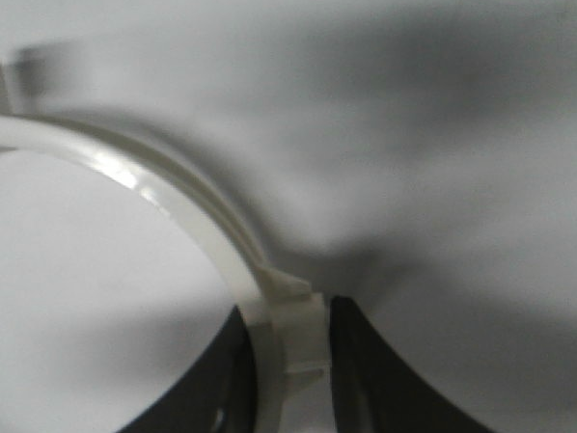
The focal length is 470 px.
<question>What is the Euclidean distance between point (187, 104) and point (453, 285) in cm?</question>
<answer>8</answer>
<question>Checking: how far is point (241, 201) from my camera right now in cm?</question>
<answer>12</answer>
<question>How far from the camera would you say point (453, 285) is in cm?</question>
<answer>12</answer>
<question>Quick one: depth of point (291, 24) in cm?</question>
<answer>11</answer>
<question>From this vantage point, how far off is point (22, 395) in cm?</question>
<answer>13</answer>
<question>Tell me if point (483, 419) is nearer to the camera than 7cm.</question>
<answer>Nope.</answer>
<question>Along the viewing direction, how far away is point (187, 104) in cm?</question>
<answer>12</answer>
<question>Does the gap between the lens and point (235, 50) exceed 5cm?</question>
<answer>Yep.</answer>
